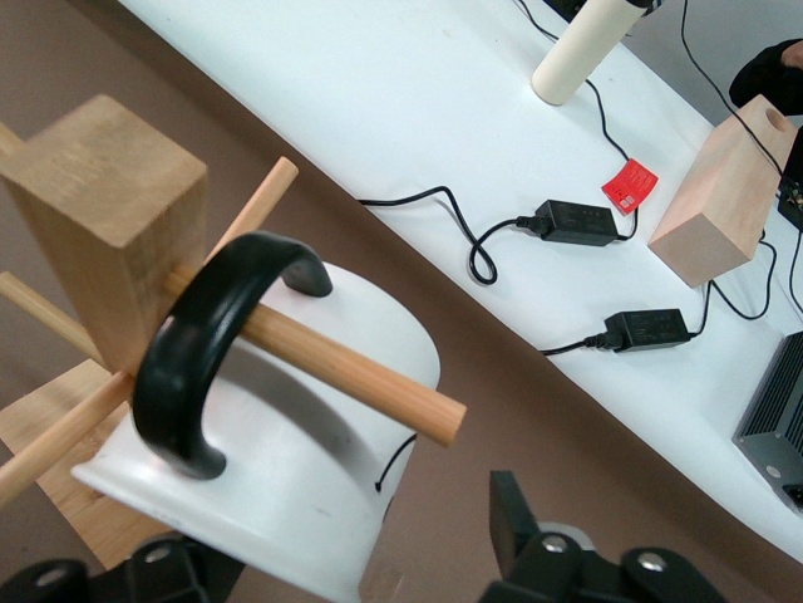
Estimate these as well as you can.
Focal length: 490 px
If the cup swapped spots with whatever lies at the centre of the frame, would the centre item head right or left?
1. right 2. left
2.
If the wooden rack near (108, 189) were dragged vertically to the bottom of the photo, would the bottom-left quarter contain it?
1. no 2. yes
2.
